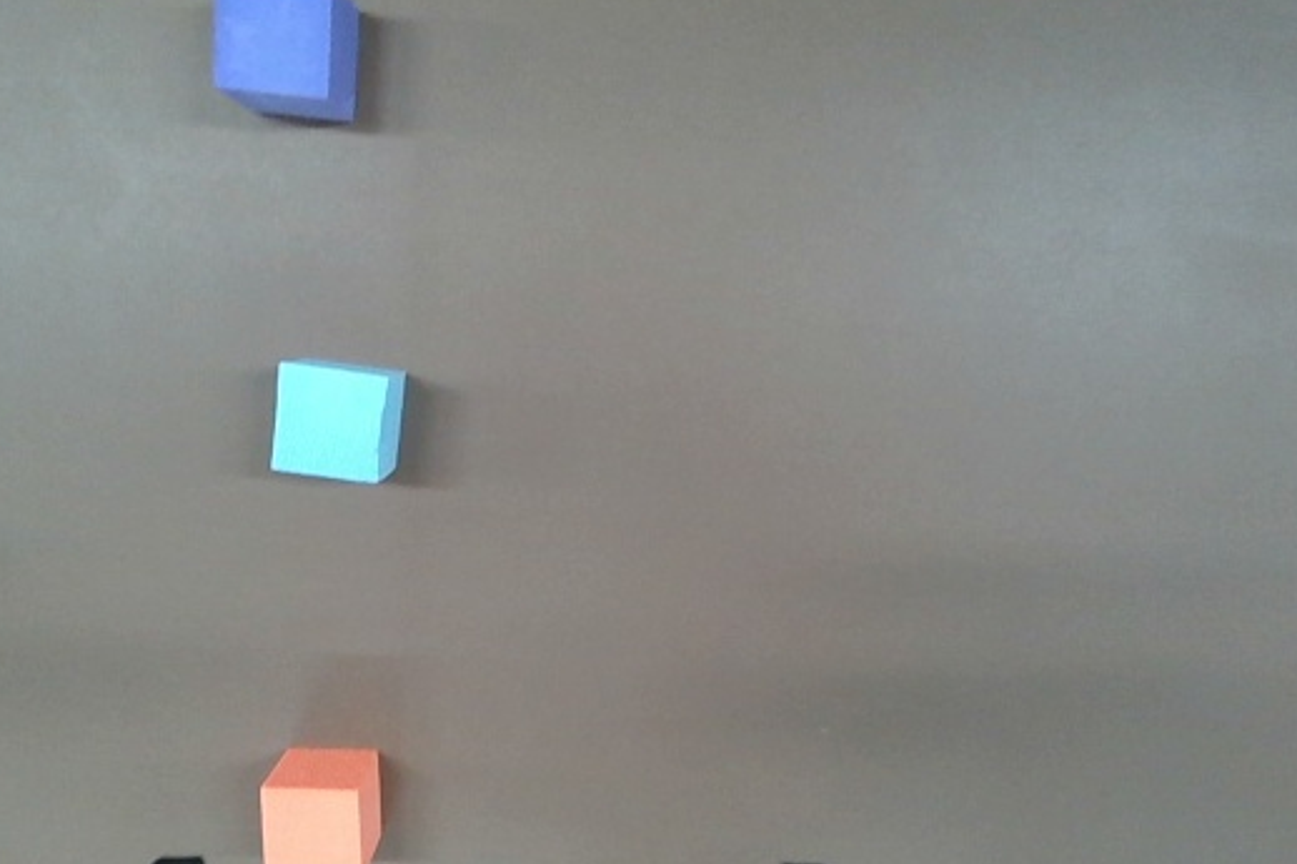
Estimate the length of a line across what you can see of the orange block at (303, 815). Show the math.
True size ≈ 7.5 cm
Edges: (261, 815), (381, 815)
Size in pixels = 381 - 261 = 120 px
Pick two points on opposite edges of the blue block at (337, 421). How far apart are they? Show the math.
True size ≈ 6.3 cm
Edges: (331, 480), (343, 365)
Size in pixels = √((343 - 331)² + (480 - 365)²) = 116 px
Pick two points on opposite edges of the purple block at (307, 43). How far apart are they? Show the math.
True size ≈ 7.7 cm
Edges: (213, 36), (360, 48)
Size in pixels = √((360 - 213)² + (48 - 36)²) = 147 px
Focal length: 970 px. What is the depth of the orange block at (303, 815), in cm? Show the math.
Distance from the camera = focal length · true size / size in pixels = 970 · 7.5 / 120 = 60.6 cm
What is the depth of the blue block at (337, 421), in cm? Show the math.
Distance from the camera = focal length · true size / size in pixels = 970 · 6.3 / 116 = 52.7 cm
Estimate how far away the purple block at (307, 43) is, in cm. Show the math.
Distance from the camera = focal length · true size / size in pixels = 970 · 7.7 / 147 = 50.8 cm
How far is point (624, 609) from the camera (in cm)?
61.8
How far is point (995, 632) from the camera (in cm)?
62.0
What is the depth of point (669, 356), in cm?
58.4
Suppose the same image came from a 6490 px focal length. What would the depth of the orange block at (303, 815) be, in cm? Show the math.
Distance from the camera = focal length · true size / size in pixels = 6490 · 7.5 / 120 = 405.6 cm
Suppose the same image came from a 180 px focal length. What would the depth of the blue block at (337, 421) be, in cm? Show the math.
Distance from the camera = focal length · true size / size in pixels = 180 · 6.3 / 116 = 9.8 cm
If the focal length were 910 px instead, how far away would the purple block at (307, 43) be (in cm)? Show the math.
Distance from the camera = focal length · true size / size in pixels = 910 · 7.7 / 147 = 47.7 cm
